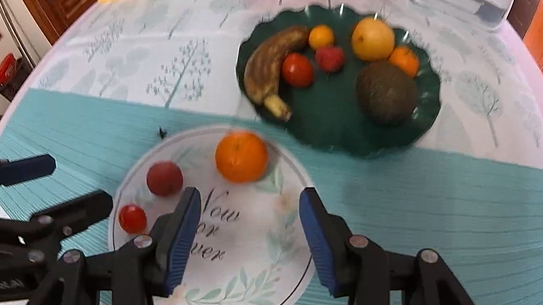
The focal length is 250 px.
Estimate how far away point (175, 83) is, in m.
0.31
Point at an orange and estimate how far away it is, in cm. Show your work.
Location: (240, 155)
Endpoints: (215, 156), (268, 156)
Span in pixels = 268 - 215 = 53 px
Real span ~ 4.4 cm
Distance = focal length * real span / span in pixels = 250 * 4.4 / 53 = 20.8 cm
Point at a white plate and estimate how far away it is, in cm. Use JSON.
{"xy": [249, 264], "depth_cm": 18.2}
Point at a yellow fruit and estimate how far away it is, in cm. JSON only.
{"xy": [372, 39], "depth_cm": 24.0}
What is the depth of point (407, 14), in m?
0.34
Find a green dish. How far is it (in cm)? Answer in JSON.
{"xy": [327, 120], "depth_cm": 24.0}
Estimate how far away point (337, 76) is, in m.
0.27
